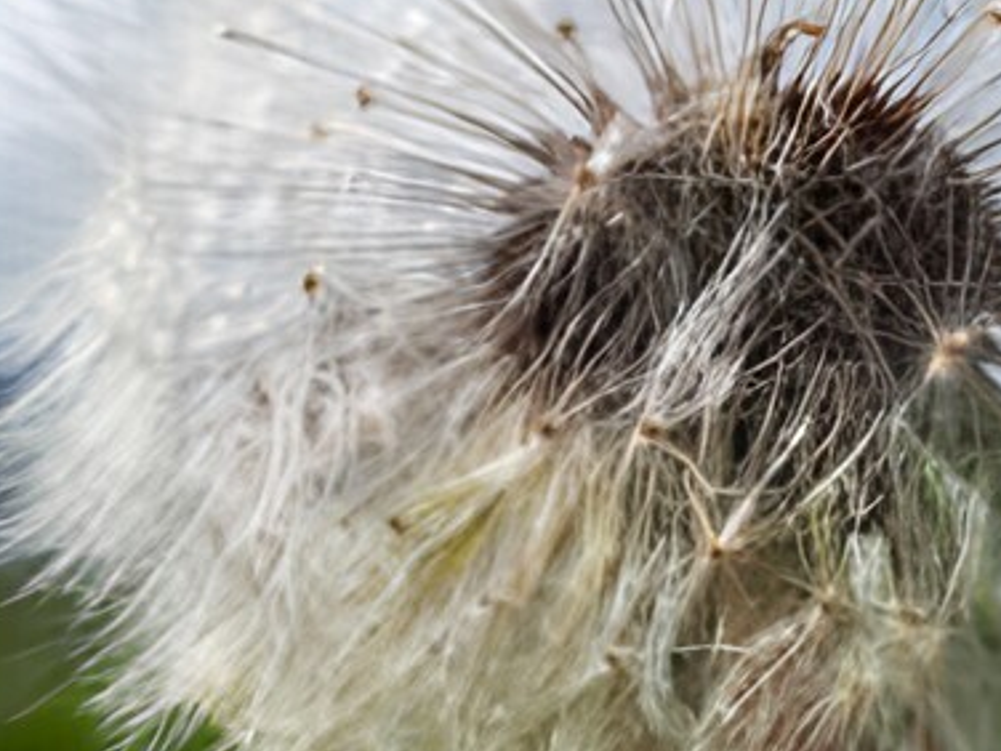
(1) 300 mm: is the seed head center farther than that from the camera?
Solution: No
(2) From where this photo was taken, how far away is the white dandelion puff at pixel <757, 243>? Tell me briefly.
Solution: Close to 126 mm.
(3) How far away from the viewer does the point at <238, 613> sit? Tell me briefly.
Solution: Approximately 129 mm.
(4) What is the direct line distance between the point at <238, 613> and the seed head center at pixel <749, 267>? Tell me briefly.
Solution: 20 mm or so.
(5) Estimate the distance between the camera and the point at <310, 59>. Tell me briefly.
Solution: Approximately 132 mm.
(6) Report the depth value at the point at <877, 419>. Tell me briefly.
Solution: 125 mm from the camera.
